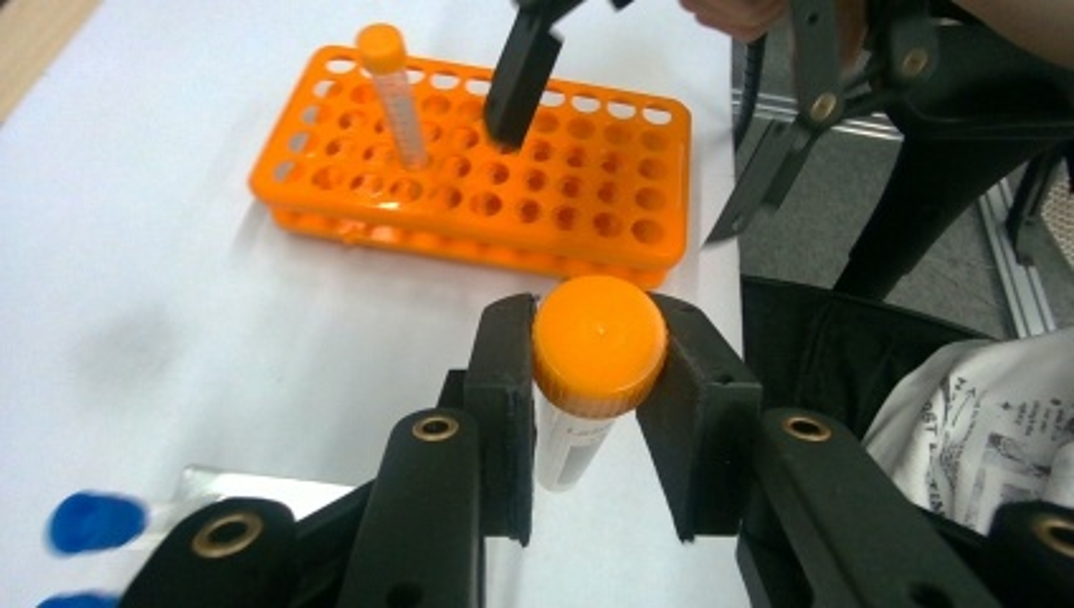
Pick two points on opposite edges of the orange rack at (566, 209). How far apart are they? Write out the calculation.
True size: about 23.9 cm
Edges: (273, 134), (686, 196)
Size in the image = sqrt((686 - 273)^2 + (196 - 134)^2) = 418 px
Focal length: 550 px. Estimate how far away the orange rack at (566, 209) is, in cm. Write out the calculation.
Distance from the camera = focal length * true size / size in the image = 550 * 23.9 / 418 = 31.4 cm
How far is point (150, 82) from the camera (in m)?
0.394
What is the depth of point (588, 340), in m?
0.088
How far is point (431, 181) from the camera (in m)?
0.307
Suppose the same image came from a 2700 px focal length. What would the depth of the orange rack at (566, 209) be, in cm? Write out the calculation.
Distance from the camera = focal length * true size / size in the image = 2700 * 23.9 / 418 = 154.4 cm
